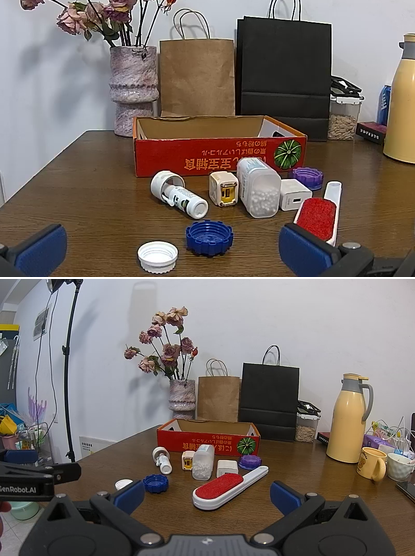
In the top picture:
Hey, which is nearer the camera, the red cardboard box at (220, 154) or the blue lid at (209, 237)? blue lid
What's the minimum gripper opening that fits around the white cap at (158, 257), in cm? 4.1
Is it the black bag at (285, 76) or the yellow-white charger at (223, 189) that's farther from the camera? black bag
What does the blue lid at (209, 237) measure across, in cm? 5.3
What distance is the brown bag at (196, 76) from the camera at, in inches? 34.9
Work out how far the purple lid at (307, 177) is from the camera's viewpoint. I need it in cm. 53.1
